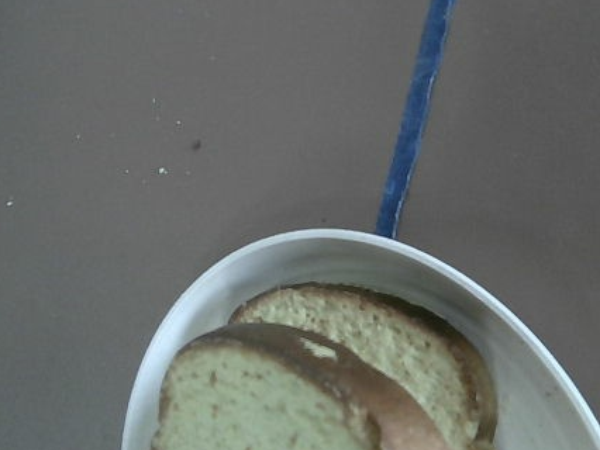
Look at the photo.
- Point x=86, y=107 or point x=390, y=348, farther from camera?
- Point x=86, y=107
- Tell me how far into the scene point x=340, y=127 sits, measured from the camera.
- 25.8 centimetres
- Range to point x=582, y=339?
- 20.3 centimetres
- Quick sanity check: point x=230, y=380 more than 10 centimetres out from the camera?
- Yes
- I want to know how far point x=340, y=127 is from point x=65, y=11.
- 19.8 centimetres
